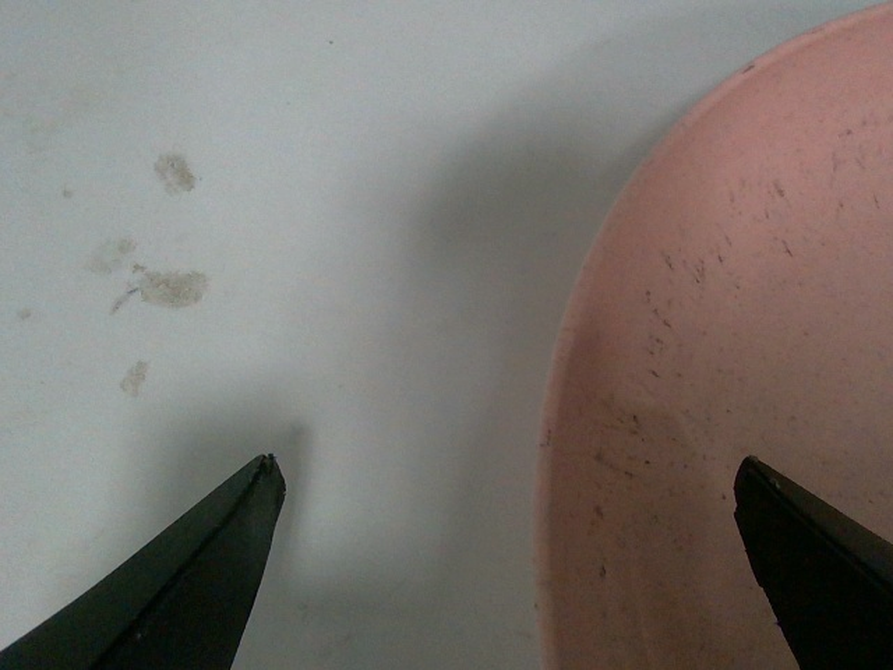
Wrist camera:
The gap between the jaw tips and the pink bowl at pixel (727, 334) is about 5.9 centimeters.
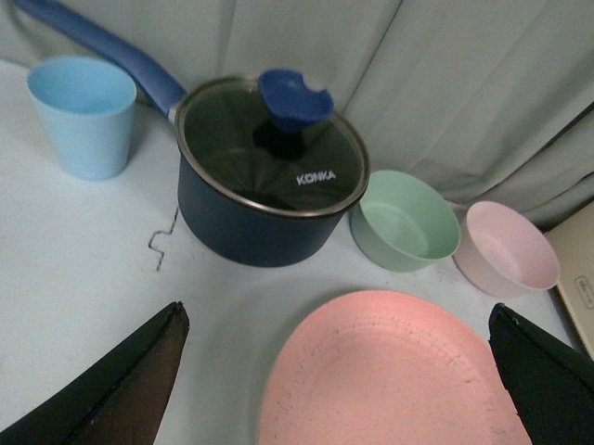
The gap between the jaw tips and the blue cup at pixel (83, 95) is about 32.6 centimeters.
